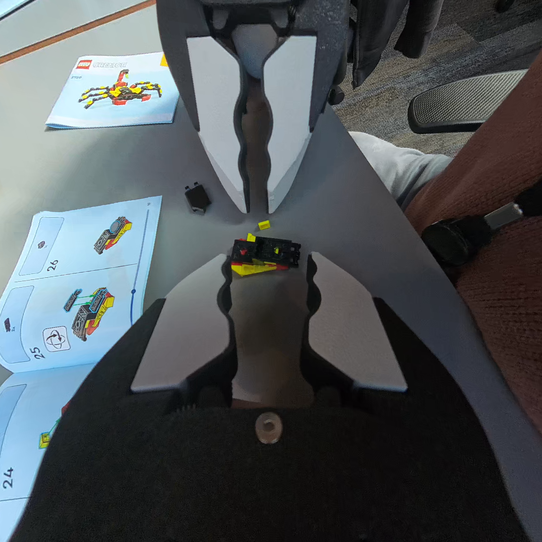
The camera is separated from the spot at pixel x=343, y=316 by 8.3 centimeters.
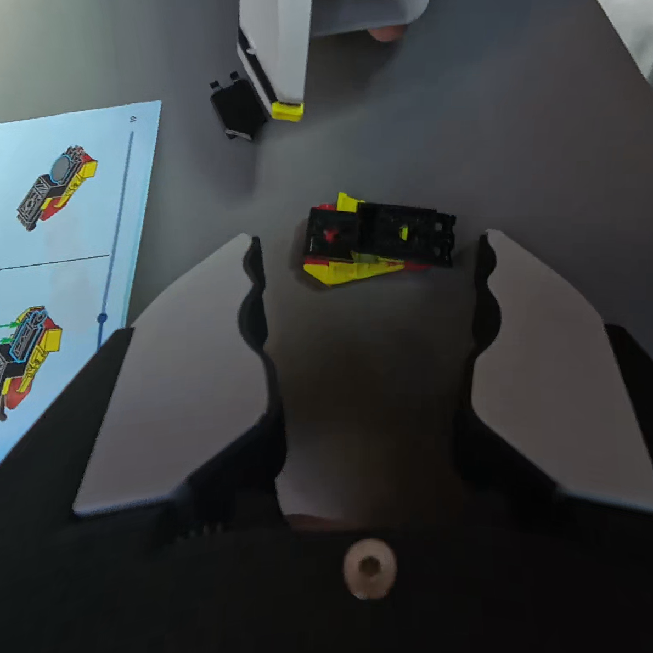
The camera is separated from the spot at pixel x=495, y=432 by 6.9 centimeters.
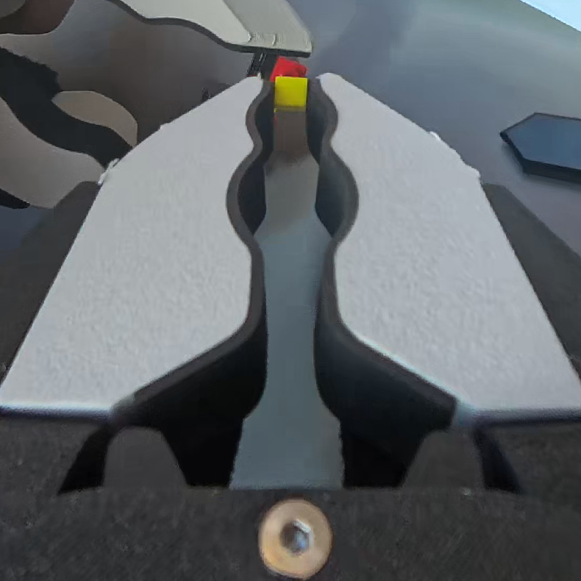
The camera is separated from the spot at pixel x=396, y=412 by 7.5 centimeters.
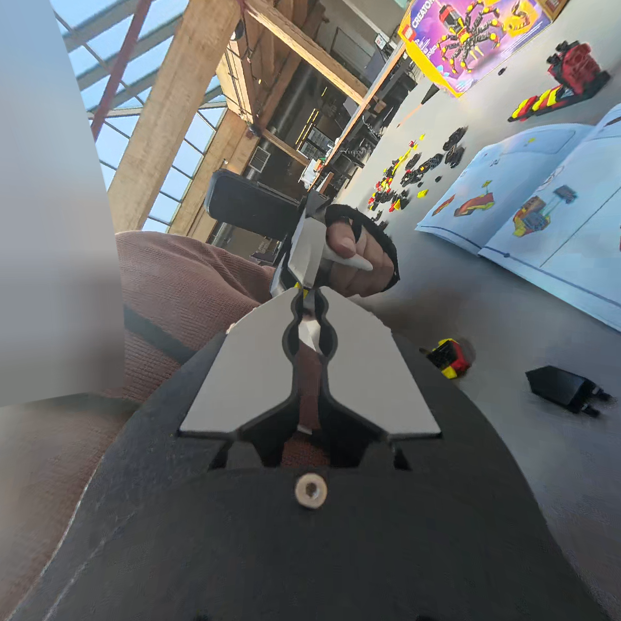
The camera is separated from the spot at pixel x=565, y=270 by 14.0 centimeters.
